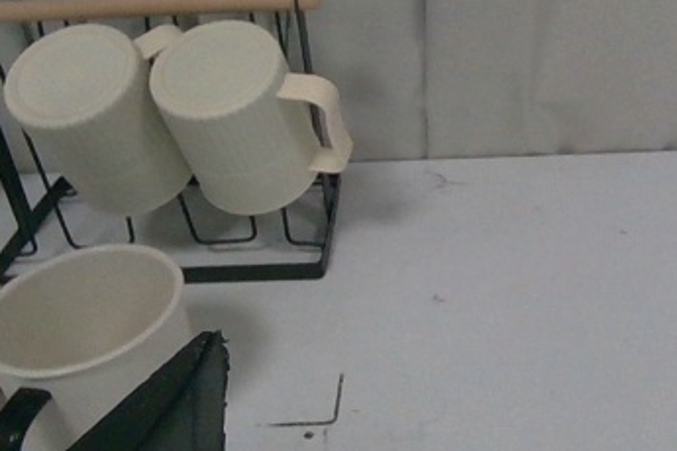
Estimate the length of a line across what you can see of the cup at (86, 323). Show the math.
True span ≈ 9.4 cm
Endpoints: (5, 393), (166, 255)
Apparent span = sqrt((166 - 5)^2 + (393 - 255)^2) = 212 px
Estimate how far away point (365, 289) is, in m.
0.512
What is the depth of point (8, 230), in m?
0.579
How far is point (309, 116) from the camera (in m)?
0.467
